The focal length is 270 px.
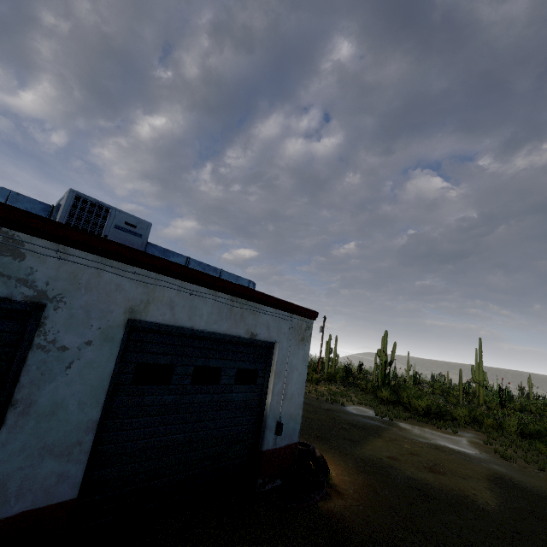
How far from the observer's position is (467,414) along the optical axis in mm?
23047

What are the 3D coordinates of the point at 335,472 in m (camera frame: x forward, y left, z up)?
(8.02, -1.82, -5.83)

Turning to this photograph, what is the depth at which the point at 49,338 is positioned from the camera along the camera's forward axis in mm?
3475

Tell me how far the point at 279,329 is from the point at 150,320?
3209mm

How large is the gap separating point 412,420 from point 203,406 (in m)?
21.1

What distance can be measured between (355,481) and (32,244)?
9.25 meters

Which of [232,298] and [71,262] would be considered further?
[232,298]

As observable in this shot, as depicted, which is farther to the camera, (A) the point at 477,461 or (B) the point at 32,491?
(A) the point at 477,461

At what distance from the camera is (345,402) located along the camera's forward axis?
23.4 m

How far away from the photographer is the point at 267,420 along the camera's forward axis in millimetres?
6301

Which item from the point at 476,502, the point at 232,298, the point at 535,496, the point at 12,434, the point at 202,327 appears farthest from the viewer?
the point at 535,496

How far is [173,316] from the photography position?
4.73m

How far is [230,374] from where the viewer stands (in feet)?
19.0

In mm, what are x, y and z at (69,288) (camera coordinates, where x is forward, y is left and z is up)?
(3656, 2725, -200)

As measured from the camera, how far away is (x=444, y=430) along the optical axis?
1906 cm

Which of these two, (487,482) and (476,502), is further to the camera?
(487,482)

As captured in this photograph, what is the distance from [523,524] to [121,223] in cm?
1210

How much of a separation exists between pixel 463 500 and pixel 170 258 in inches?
411

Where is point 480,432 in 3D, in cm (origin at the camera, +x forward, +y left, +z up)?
(2098, -1590, -1216)

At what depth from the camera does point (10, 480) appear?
316cm

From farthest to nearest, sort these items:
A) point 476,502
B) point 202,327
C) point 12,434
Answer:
point 476,502, point 202,327, point 12,434

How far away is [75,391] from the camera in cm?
365

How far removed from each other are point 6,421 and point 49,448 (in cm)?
61
